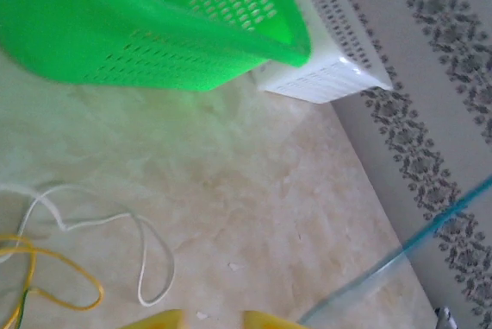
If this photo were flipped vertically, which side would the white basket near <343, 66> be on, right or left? right
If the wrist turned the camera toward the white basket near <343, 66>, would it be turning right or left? right
